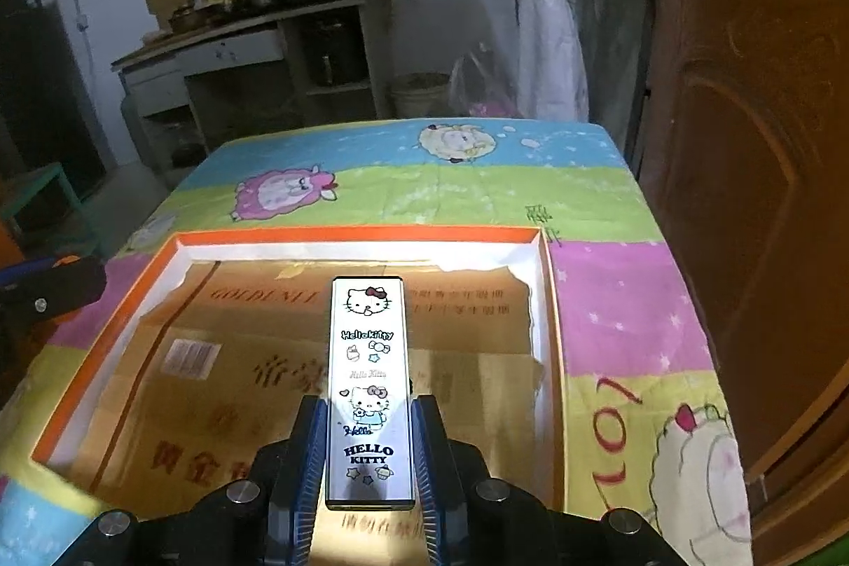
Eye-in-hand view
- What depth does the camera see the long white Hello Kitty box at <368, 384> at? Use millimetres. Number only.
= 129
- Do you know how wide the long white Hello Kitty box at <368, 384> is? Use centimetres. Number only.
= 2.5
